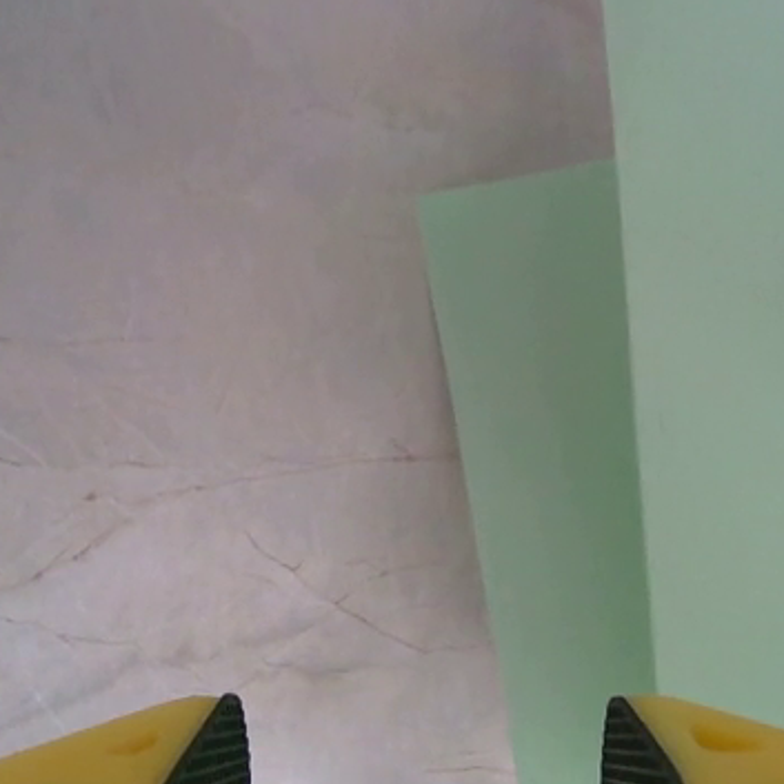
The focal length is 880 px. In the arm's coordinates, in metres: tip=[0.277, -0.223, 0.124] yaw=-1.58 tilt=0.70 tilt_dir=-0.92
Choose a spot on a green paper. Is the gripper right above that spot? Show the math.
Green paper: at (525, 252)
Where the gripper would land: (131, 558)
Gap right in the image ≈ 0.103 m
Gap up in the image ≈ 0.070 m
Image right, in the arm's axes = (cos(yaw), sin(yaw)) = (cos(-1.58), sin(-1.58)) = (-0.009, -1.000)
Image up, in the arm's axes = (-sin(yaw), cos(yaw)) = (1.000, -0.009)
Move = gap right · image right + gap up · image up = 0.103 · (-0.009, -1.000) + 0.070 · (1.000, -0.009) = (0.069, -0.104) m
Goal = tip + move = (0.277, -0.223) + (0.069, -0.104) = (0.346, -0.327) m
Distance to move = √(0.069² + (-0.104)²) = 0.125 m
Lined up (within 0.02 m)? 0.125 ≥ 0.02, so no
